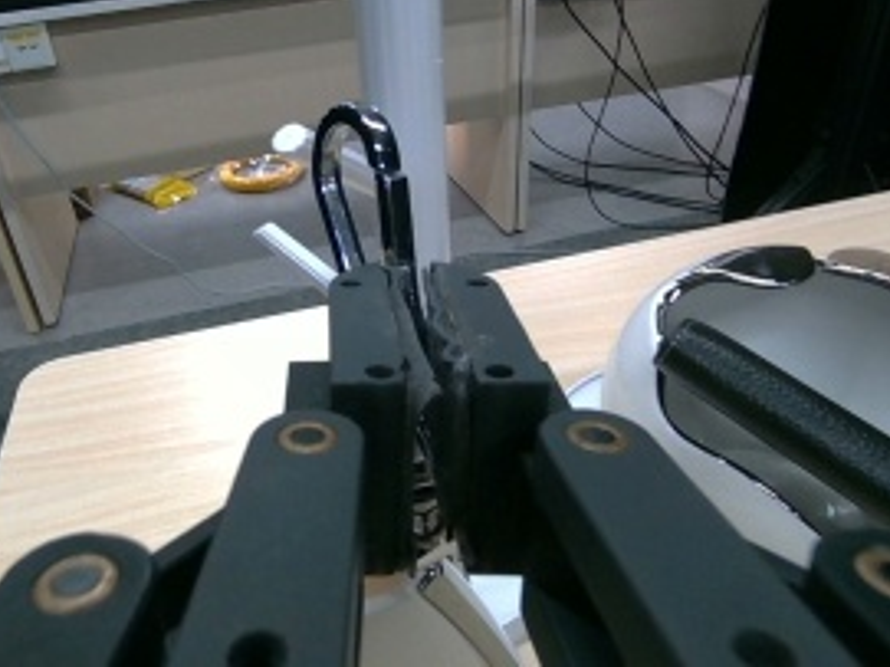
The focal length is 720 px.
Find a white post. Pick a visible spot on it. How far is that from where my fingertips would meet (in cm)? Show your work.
Where the fingertips would meet: at (411, 320), depth ≈ 11.4 cm
White post: at (399, 41), depth ≈ 16.0 cm
Ahead = object depth - fingertip depth = 16.0 - 11.4 = 4.6 cm
Right of the fingertips ≈ 0.1 cm
Down from the fingertips ≈ -5.9 cm
Distance = sqrt(ahead^2 + right^2 + down^2) = sqrt(4.6^2 + 0.1^2 + (-5.9)^2) = 7.5 cm
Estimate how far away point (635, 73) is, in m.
1.77
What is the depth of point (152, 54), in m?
1.47
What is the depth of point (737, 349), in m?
0.22
